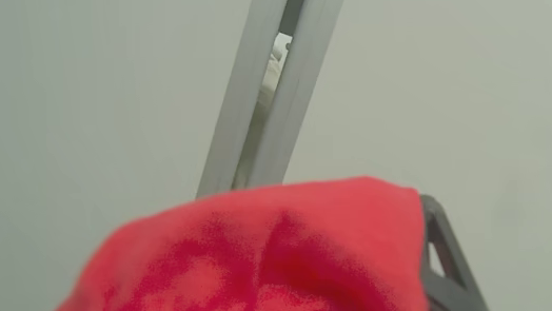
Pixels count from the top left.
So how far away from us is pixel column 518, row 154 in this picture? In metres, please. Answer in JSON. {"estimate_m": 0.622}
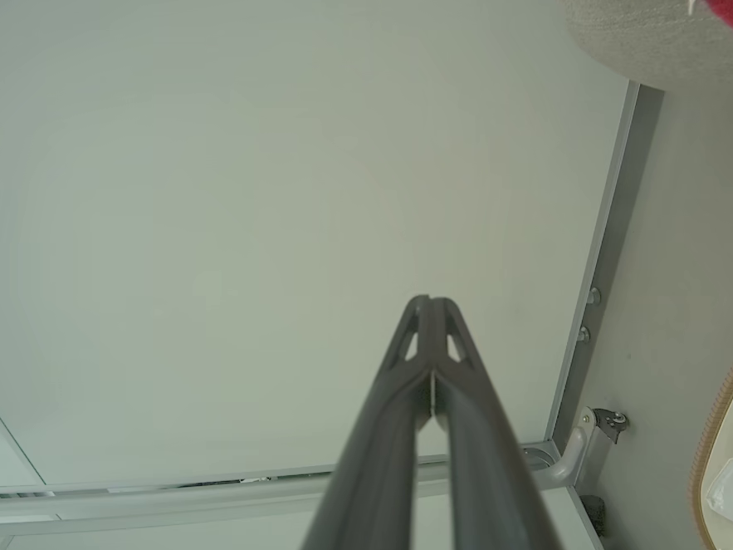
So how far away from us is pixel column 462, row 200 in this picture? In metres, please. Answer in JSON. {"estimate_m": 0.668}
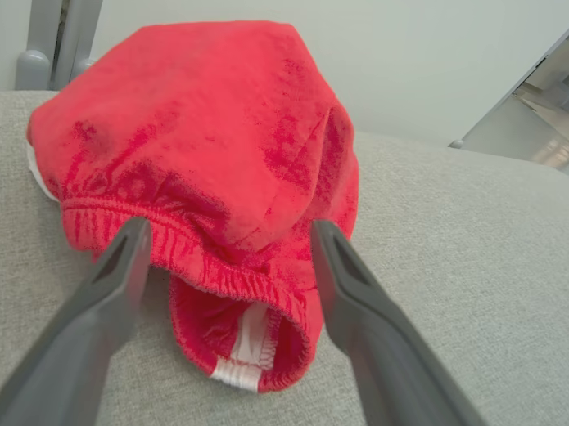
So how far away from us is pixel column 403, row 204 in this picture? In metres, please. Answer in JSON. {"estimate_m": 0.359}
